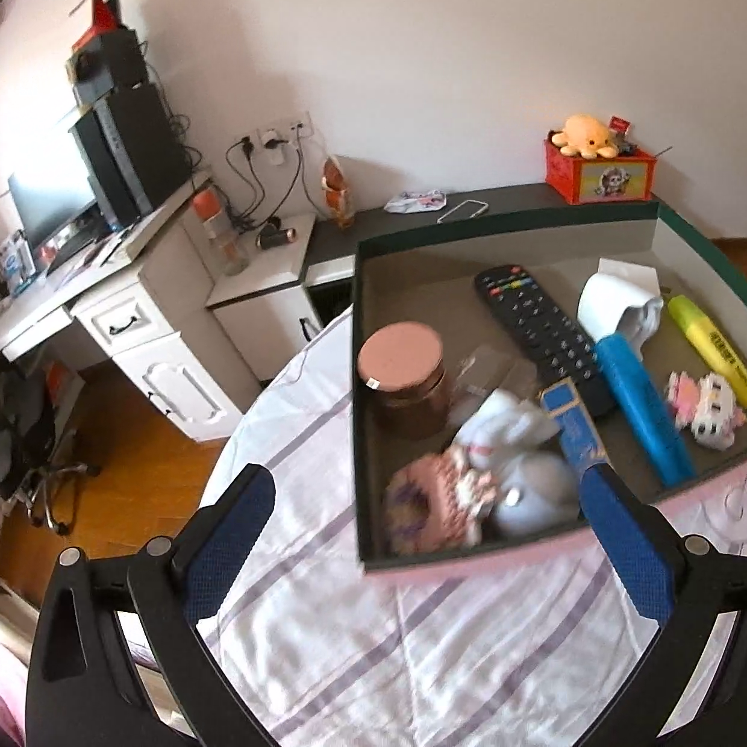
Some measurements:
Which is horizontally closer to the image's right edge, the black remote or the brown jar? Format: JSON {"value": "the black remote"}
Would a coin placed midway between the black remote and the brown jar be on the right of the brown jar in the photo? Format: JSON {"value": "yes"}
